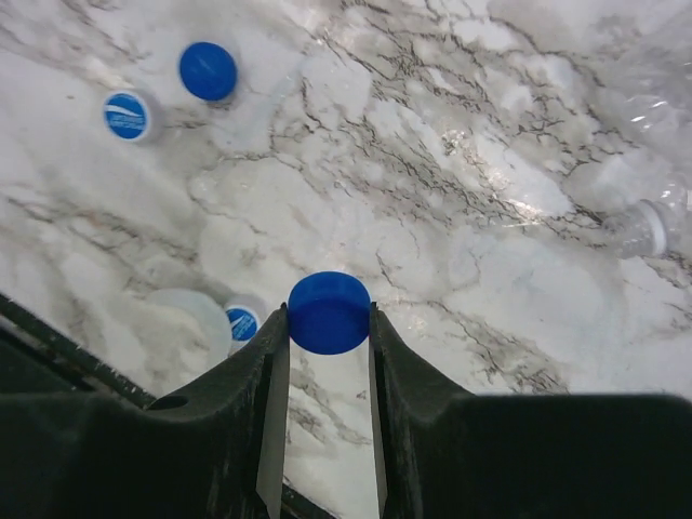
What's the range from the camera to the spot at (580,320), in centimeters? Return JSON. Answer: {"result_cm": 28.8}
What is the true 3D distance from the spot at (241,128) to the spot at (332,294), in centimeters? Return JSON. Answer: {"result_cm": 15.6}
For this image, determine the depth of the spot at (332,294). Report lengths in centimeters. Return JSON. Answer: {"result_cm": 13.9}
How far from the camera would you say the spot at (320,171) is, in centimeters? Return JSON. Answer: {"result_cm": 25.9}
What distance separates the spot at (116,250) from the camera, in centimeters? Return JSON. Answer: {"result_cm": 28.1}
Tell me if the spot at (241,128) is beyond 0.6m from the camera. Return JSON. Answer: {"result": false}
